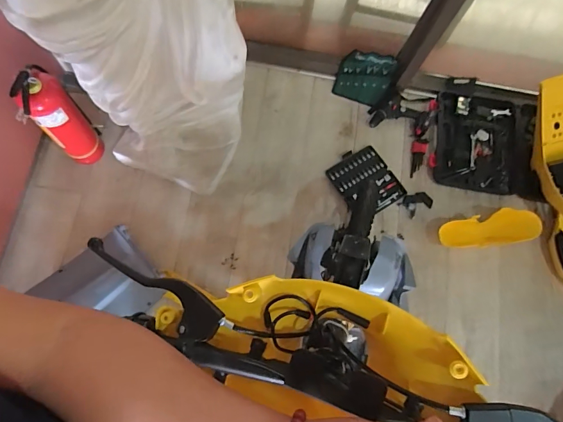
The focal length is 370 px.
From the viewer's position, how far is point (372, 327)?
0.392 metres

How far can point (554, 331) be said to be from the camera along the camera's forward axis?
1349 millimetres

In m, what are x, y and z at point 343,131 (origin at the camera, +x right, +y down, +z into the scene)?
(0.248, -0.323, 1.531)

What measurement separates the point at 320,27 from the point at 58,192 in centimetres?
128.9

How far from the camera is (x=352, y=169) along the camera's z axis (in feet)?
4.687

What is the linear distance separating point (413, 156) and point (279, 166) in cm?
51.9

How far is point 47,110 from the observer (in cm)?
104.7

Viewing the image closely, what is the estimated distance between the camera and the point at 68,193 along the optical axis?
1317 mm

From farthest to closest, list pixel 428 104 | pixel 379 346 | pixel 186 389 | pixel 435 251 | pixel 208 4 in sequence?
pixel 428 104
pixel 435 251
pixel 208 4
pixel 379 346
pixel 186 389

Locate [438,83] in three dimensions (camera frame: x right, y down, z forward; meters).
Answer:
(0.623, -0.507, 1.537)

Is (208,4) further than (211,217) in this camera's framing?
No

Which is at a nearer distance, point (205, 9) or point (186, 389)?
point (186, 389)

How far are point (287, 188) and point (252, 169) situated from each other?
15.4cm

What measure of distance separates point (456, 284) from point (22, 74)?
1.483m

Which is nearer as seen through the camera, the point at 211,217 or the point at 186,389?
the point at 186,389

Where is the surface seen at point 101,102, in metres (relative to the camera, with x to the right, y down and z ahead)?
(-0.477, -0.287, 0.964)

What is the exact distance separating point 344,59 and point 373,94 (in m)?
0.182

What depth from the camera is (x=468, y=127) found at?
1510 millimetres

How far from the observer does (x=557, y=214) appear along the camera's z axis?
1.415m

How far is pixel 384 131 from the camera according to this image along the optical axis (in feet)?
4.978

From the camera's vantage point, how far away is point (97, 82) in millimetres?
860

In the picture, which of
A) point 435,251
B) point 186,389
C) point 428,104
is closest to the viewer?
point 186,389

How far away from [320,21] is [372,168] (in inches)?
30.19
